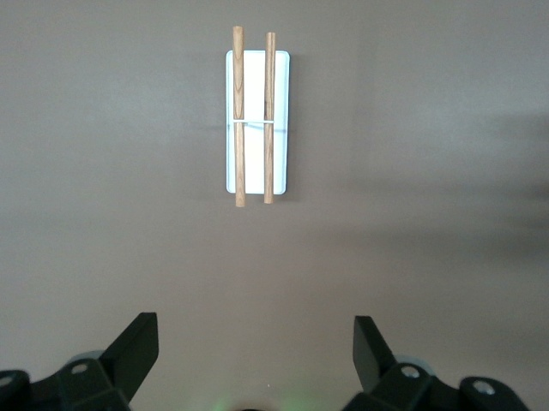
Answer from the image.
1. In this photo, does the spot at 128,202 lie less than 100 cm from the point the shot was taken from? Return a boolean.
true
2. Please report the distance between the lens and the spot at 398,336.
65.7 cm
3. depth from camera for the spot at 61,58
56.7 cm
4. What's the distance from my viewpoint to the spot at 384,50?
55.3 cm
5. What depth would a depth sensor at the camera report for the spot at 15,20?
55.6 cm
